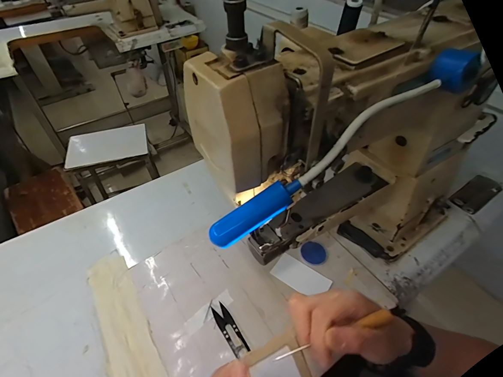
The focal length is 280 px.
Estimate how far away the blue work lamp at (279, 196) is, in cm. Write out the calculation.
Edges: (208, 236), (482, 52)
Actual size: about 26.6 cm
Size in the image = sqrt((482 - 208)^2 + (236 - 52)^2) = 330 px
Distance from the camera = focal length * actual size / size in the image = 280 * 26.6 / 330 = 22.6 cm
